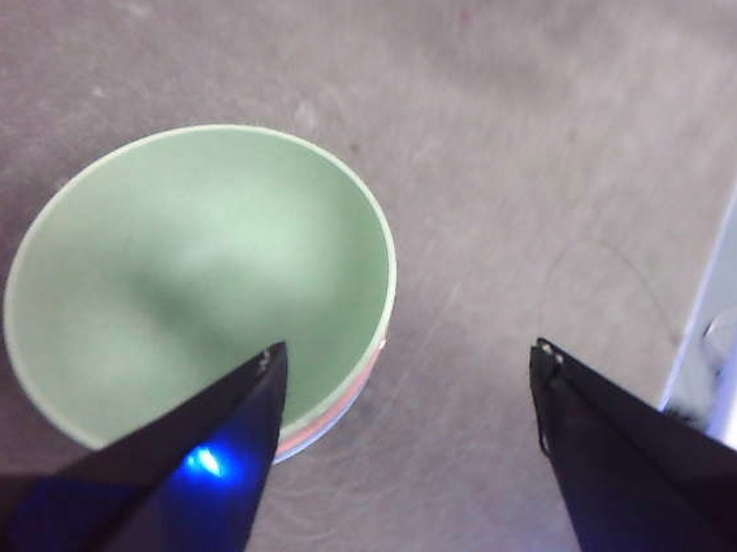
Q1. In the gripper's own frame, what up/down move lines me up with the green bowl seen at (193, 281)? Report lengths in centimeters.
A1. Down by 5.2cm

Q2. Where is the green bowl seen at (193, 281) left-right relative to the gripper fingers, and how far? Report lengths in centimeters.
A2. Left by 11.0cm

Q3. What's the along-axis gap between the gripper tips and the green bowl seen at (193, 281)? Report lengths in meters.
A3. 0.158m

